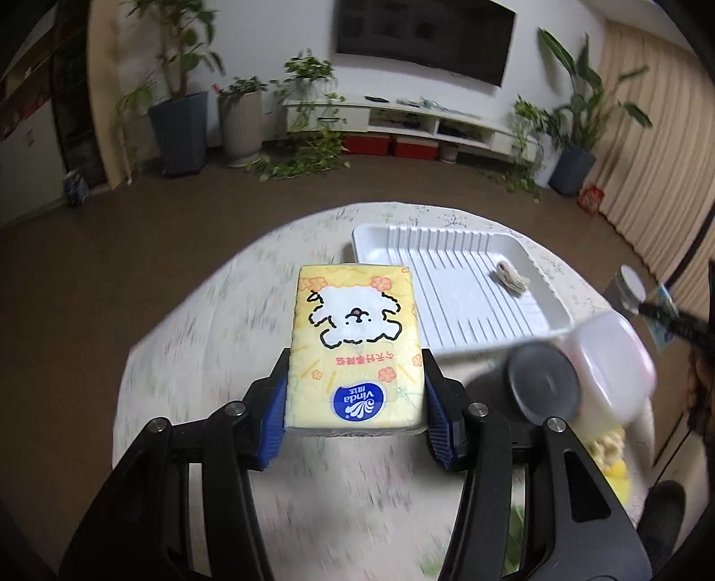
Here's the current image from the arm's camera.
### Find the round floral table and give the pixel. Write can't see it for anything that's not in the picture.
(188,340)

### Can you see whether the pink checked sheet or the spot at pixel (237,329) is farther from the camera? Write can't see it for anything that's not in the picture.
can't see it

### how far away is the spot at pixel (196,127) from the camera in this shot
About 1299 millimeters.

### Give a pixel on the white ribbed tray, and its distance along the optical axis in millimeters. Write can't see it for anything that's not in the picture.
(452,291), 332 millimeters

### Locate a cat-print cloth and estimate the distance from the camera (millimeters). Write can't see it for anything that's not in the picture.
can't see it

### Is the spot at pixel (470,74) more in the foreground than the spot at pixel (257,79)? Answer yes or no.
No.

